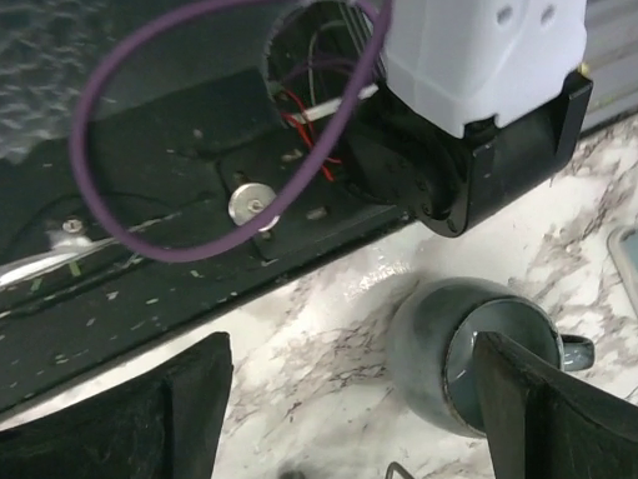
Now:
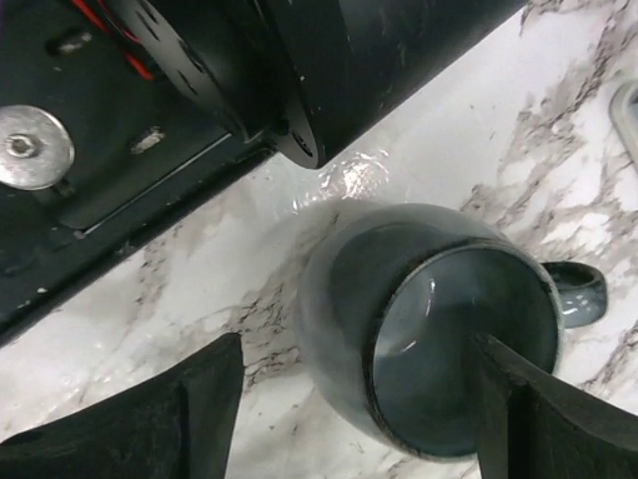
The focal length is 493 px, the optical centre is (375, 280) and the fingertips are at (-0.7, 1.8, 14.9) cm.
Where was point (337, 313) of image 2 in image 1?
[427, 328]
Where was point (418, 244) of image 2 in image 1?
[478, 296]
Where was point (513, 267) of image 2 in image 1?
[534, 319]
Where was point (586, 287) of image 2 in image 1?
[580, 344]
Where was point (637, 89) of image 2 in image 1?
[625, 231]
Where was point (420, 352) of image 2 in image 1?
[469, 378]
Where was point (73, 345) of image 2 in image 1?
[242, 333]
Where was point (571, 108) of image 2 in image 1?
[580, 237]
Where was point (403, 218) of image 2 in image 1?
[467, 283]
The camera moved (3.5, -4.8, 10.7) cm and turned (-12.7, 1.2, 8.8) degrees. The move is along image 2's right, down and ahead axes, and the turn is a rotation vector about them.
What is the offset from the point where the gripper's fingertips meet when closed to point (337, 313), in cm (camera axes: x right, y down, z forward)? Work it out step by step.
Match in image 1: (427, 328)
Lens distortion: small
With the camera's turn undone = (427, 328) rotated by (12.7, -1.2, -8.8) degrees = (415, 211)
Disparity in y = 211 - 313 = -102 px
Pixels from centre = 211 - 280 = -69 px
Depth = (focal length * move down - pixels from centre * move ahead) / disparity = (493 * (-4.8) - (-69) * 10.7) / (-102) = (-2366.4 - (-738.3)) / (-102) = -1628.1 / (-102) = 16.0 cm
Right of the camera = (x - centre x) * depth / focal length = (337 - 375) * 16.0 / 493 = -1.2 cm
Down from the camera = (y - centre y) * depth / focal length = (313 - 280) * 16.0 / 493 = 1.1 cm
From the fingertips = (right, down, depth) - fingertips = (-1.2, 1.1, 16.0) - (-0.7, 1.8, 14.9) = (-0.5, -0.7, 1.1) cm
Is that point where the fingertips would close? maybe
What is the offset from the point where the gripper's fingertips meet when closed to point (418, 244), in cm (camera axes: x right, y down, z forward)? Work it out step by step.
Match in image 1: (478, 296)
Lens distortion: small
With the camera's turn undone = (478, 296) rotated by (12.7, -1.2, -8.8) degrees = (462, 171)
Disparity in y = 171 - 244 = -73 px
Pixels from centre = 171 - 280 = -109 px
Depth = (focal length * move down - pixels from centre * move ahead) / disparity = (493 * (-4.8) - (-109) * 10.7) / (-73) = (-2366.4 - (-1166.3)) / (-73) = -1200.1 / (-73) = 16.4 cm
Right of the camera = (x - centre x) * depth / focal length = (418 - 375) * 16.4 / 493 = 1.4 cm
Down from the camera = (y - centre y) * depth / focal length = (244 - 280) * 16.4 / 493 = -1.2 cm
From the fingertips = (right, down, depth) - fingertips = (1.4, -1.2, 16.4) - (-0.7, 1.8, 14.9) = (2.1, -3.0, 1.5) cm
Is that point where the fingertips would close? no
